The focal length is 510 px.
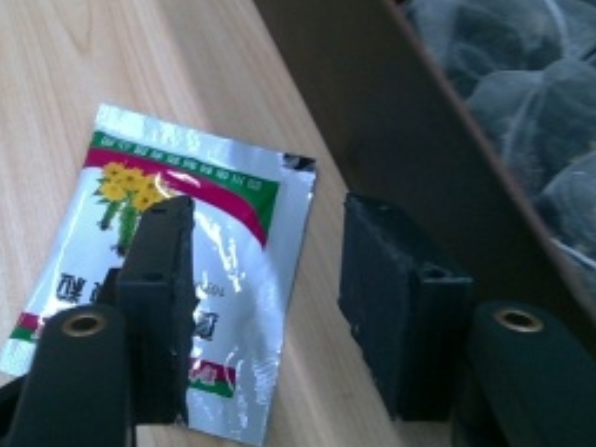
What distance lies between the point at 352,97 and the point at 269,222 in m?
0.04

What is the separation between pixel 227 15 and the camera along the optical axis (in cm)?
18.4

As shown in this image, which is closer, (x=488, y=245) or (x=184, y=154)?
(x=488, y=245)

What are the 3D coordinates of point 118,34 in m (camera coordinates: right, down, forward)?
(-0.064, -0.068, 0.174)

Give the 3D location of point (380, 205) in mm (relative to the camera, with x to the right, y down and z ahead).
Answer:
(16, -4, 103)

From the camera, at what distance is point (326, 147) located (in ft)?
0.55

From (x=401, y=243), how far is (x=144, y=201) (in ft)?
0.29

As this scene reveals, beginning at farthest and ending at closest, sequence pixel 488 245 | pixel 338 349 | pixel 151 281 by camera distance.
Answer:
pixel 338 349 > pixel 488 245 > pixel 151 281

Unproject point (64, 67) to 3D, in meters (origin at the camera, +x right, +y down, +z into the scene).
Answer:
(-0.080, -0.054, 0.165)

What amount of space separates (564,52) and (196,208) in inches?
3.93

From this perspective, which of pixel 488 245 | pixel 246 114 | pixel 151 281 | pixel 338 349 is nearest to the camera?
pixel 151 281

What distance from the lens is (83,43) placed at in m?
0.17

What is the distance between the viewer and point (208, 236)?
0.481 ft

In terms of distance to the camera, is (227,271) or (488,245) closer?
(488,245)

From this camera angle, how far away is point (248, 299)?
0.465 ft

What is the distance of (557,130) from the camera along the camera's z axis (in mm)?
115

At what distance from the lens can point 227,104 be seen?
6.61 inches

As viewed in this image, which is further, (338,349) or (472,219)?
(338,349)

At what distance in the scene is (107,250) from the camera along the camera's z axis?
14.0 centimetres

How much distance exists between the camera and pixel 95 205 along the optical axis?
14.4cm

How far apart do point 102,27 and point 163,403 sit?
14.9 centimetres

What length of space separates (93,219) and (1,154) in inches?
1.57
